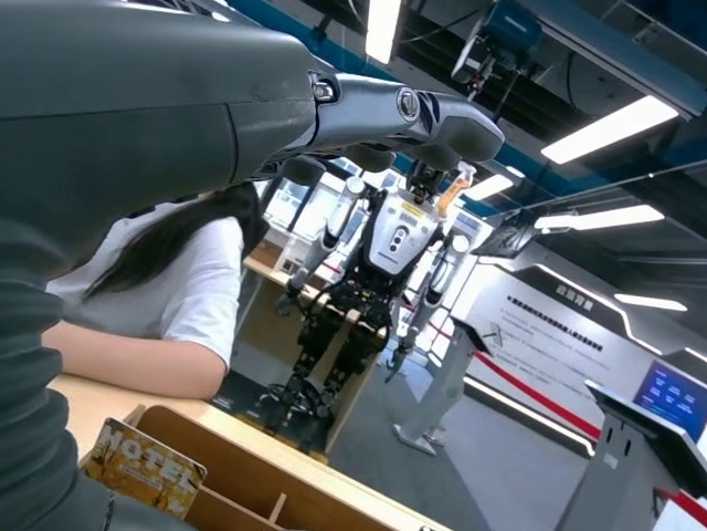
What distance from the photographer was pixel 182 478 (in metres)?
0.232

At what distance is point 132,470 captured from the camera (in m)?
0.233

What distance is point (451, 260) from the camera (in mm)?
2420

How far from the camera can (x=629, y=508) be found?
1.295m

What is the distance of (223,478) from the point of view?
287mm

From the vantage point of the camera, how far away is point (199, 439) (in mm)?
288

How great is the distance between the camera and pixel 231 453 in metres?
0.286

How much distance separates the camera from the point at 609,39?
243.1 cm
